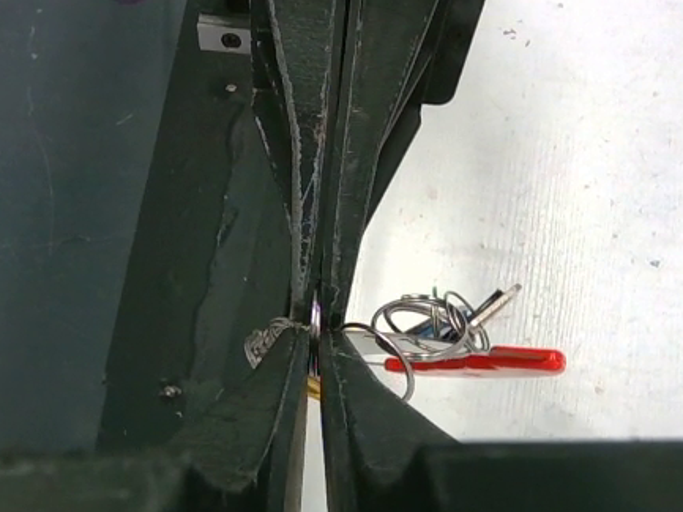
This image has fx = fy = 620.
I'd like the distance from the camera to the spot at pixel (51, 5). Report lengths in millimetres.
553 mm
What is the range offset of the spot at pixel (503, 344) behind the spot at pixel (410, 52) in millimetres?
296 mm
What's the distance to the spot at pixel (352, 137) from the camera position in millimetres?
135 mm
How far away from the viewer does the spot at pixel (470, 407) sit in millimetres?
420 mm
